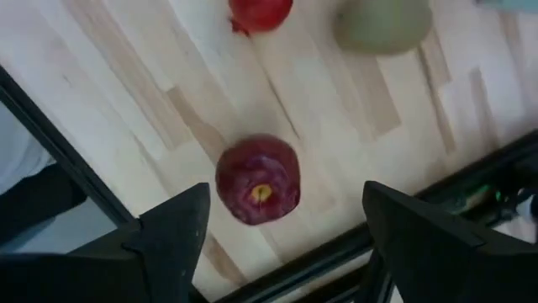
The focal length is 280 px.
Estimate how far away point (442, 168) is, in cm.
28.6
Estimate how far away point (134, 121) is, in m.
0.242
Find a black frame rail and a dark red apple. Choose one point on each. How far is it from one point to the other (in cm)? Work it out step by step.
Black frame rail: pixel (353, 244), depth: about 28.9 cm
Dark red apple: pixel (255, 178), depth: about 18.7 cm
Offset across the image: about 12.8 cm
Depth offset = 28.9 - 18.7 = 10.2 cm
Distance = sqrt(offset across the image^2 + depth offset^2) = sqrt(12.8^2 + 10.2^2) = 16.4 cm
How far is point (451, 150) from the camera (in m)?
0.280
